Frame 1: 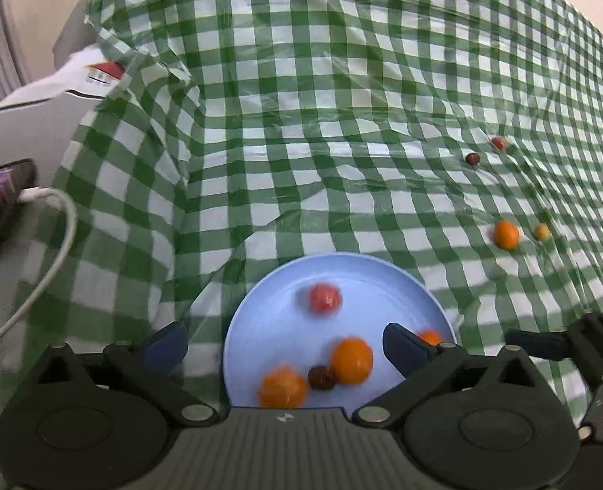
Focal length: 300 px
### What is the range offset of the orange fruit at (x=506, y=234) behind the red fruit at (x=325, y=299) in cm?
It's 6.8cm farther away.

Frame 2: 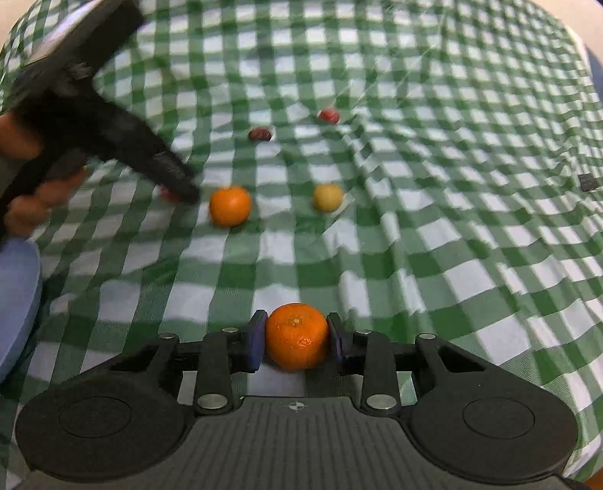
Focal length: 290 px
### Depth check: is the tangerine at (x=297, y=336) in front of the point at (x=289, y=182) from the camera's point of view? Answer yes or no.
yes

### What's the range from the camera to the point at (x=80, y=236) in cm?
Depth: 24.0cm.

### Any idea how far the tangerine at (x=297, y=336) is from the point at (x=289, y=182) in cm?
Best guess: 20.3cm.

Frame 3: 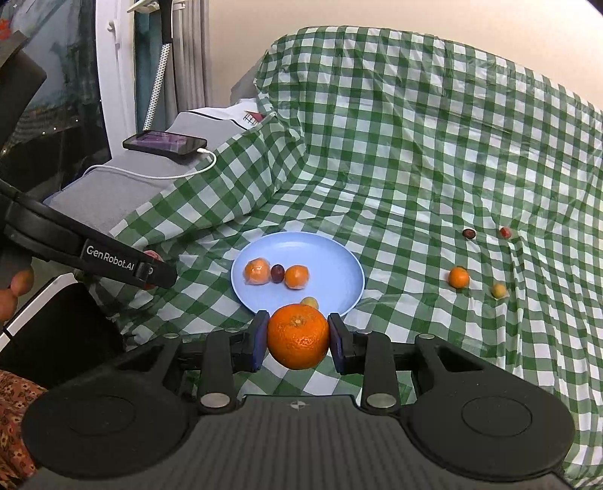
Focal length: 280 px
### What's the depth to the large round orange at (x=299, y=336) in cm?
12.3cm or so.

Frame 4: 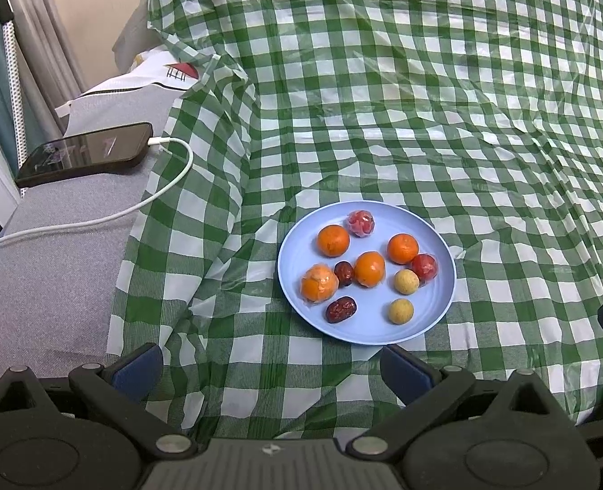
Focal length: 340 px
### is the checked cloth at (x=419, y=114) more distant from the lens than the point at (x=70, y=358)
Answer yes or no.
yes

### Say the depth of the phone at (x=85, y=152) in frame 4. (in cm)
It's roughly 29.2cm from the lens.

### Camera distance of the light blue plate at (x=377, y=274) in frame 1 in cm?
Around 28.6cm.

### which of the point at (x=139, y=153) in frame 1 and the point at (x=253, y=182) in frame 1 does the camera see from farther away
The point at (x=253, y=182) in frame 1, by depth.

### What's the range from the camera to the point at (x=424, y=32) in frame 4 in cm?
Roughly 55.5cm.

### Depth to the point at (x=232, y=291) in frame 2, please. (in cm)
It's about 19.3cm away.

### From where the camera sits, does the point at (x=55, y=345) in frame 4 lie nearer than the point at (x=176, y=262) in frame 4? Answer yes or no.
yes

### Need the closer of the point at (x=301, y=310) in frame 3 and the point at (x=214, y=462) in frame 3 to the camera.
I'd say the point at (x=214, y=462) in frame 3.

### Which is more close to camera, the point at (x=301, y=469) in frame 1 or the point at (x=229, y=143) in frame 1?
Looks like the point at (x=301, y=469) in frame 1.

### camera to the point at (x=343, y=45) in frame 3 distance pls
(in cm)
61.0cm from the camera.

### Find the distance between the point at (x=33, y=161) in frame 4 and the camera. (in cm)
Roughly 28.4cm.

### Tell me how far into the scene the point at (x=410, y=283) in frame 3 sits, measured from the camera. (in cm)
Close to 44.9cm.

